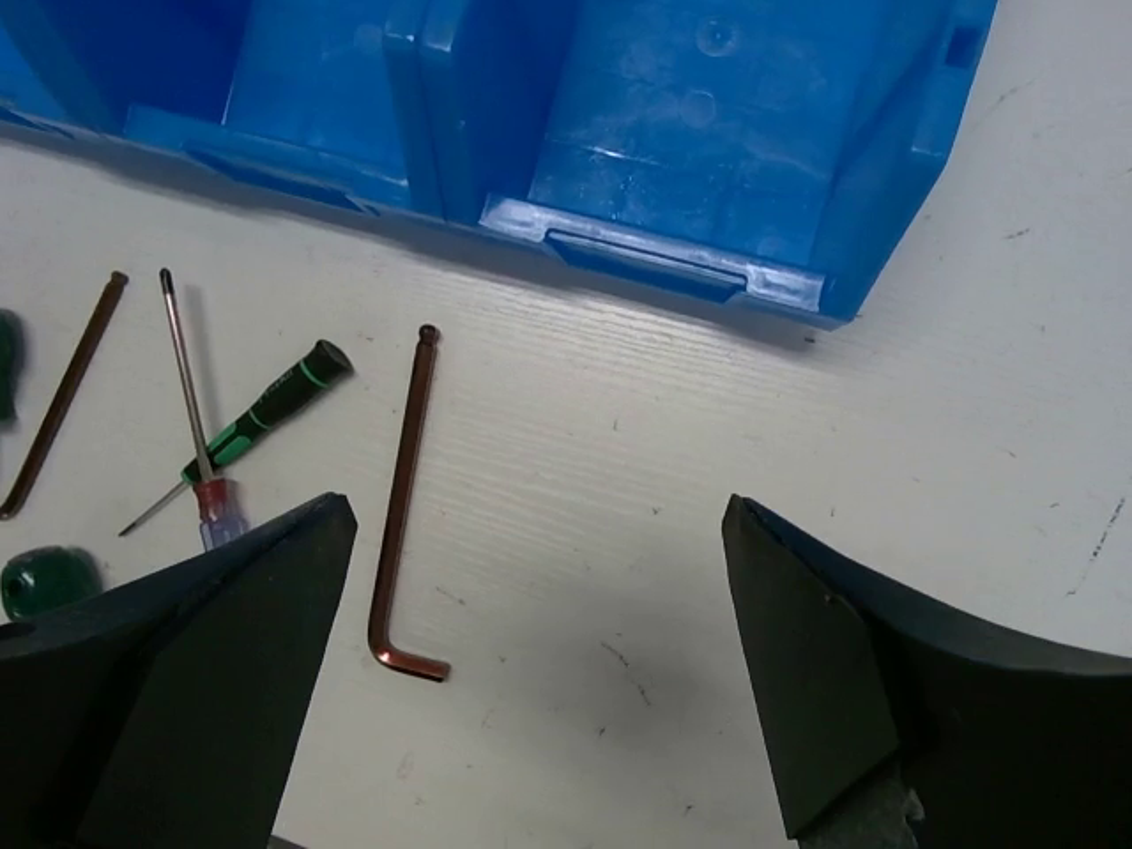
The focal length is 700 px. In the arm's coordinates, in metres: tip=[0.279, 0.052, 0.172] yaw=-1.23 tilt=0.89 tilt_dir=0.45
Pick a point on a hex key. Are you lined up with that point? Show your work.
Hex key: at (386, 653)
Going straight down, the gripper lands at: (602, 472)
Offset right in the picture ≈ -0.101 m
Offset up in the picture ≈ -0.086 m
Picture right, in the arm's axes = (cos(yaw), sin(yaw)) = (cos(-1.23), sin(-1.23)) = (0.334, -0.942)
Picture up, in the arm's axes = (-sin(yaw), cos(yaw)) = (0.942, 0.334)
Move = offset right × picture right + offset up × picture up = -0.101 × (0.334, -0.942) + (-0.086) × (0.942, 0.334) = (-0.115, 0.066) m
New position = tip + move = (0.279, 0.052) + (-0.115, 0.066) = (0.164, 0.118) m
Length of the move = √((-0.115)² + 0.066²) = 0.133 m
Lined up (within 0.02 m)? 0.133 ≥ 0.02, so no
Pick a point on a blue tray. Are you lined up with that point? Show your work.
Blue tray: at (726, 151)
Going straight down, the gripper lands at: (602, 472)
Offset right in the picture ≈ 0.052 m
Offset up in the picture ≈ 0.138 m
Picture right, in the arm's axes = (cos(yaw), sin(yaw)) = (cos(-1.23), sin(-1.23)) = (0.334, -0.942)
Picture up, in the arm's axes = (-sin(yaw), cos(yaw)) = (0.942, 0.334)
Move = offset right × picture right + offset up × picture up = 0.052 × (0.334, -0.942) + 0.138 × (0.942, 0.334) = (0.147, -0.003) m
New position = tip + move = (0.279, 0.052) + (0.147, -0.003) = (0.426, 0.049) m
Length of the move = √(0.147² + (-0.003)²) = 0.147 m
Lined up (within 0.02 m)? 0.147 ≥ 0.02, so no
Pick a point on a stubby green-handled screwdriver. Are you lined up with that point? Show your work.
Stubby green-handled screwdriver: at (324, 367)
Going straight down, the gripper lands at: (602, 472)
Offset right in the picture ≈ -0.123 m
Offset up in the picture ≈ 0.046 m
Picture right, in the arm's axes = (cos(yaw), sin(yaw)) = (cos(-1.23), sin(-1.23)) = (0.334, -0.942)
Picture up, in the arm's axes = (-sin(yaw), cos(yaw)) = (0.942, 0.334)
Move = offset right × picture right + offset up × picture up = -0.123 × (0.334, -0.942) + 0.046 × (0.942, 0.334) = (0.002, 0.131) m
New position = tip + move = (0.279, 0.052) + (0.002, 0.131) = (0.281, 0.183) m
Length of the move = √(0.002² + 0.131²) = 0.131 m
Lined up (within 0.02 m)? 0.131 ≥ 0.02, so no
